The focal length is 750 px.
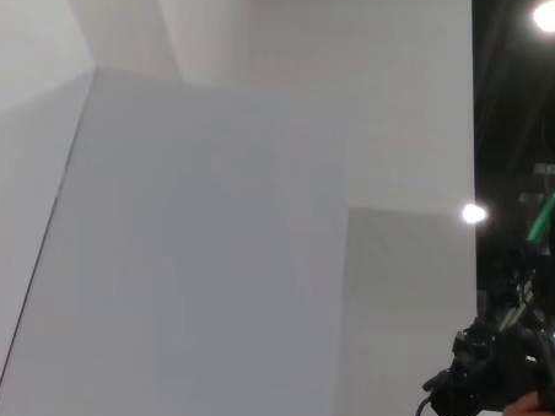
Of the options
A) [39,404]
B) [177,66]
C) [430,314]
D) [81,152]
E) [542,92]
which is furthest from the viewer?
[542,92]

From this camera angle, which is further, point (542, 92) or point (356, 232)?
point (542, 92)

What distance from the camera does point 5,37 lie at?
864mm

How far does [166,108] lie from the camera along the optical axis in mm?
1128

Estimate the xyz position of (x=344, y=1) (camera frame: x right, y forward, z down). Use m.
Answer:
(0.253, 2.833, -0.783)

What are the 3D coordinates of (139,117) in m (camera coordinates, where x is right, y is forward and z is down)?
(-0.206, 1.115, -0.136)

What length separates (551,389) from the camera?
88.8 centimetres

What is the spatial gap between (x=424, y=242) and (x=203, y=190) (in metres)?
1.348

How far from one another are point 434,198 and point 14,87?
65.73 inches

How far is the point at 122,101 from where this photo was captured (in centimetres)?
113.2

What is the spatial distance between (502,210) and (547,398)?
15.185ft

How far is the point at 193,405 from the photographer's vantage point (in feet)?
2.876

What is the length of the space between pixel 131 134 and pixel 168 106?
0.247 ft

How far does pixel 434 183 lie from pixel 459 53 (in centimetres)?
56.6

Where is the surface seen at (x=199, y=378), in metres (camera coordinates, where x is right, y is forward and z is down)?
(-0.093, 0.894, 0.203)

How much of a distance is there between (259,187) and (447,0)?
6.586 ft

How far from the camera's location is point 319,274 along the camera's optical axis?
97.5cm

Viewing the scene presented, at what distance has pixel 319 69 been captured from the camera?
267.1 centimetres

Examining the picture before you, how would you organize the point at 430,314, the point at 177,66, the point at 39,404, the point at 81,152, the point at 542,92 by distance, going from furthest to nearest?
1. the point at 542,92
2. the point at 430,314
3. the point at 177,66
4. the point at 81,152
5. the point at 39,404

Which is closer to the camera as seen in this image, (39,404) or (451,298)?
(39,404)

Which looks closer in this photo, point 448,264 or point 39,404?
point 39,404

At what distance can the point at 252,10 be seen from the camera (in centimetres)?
283.2

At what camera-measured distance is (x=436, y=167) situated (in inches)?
94.90
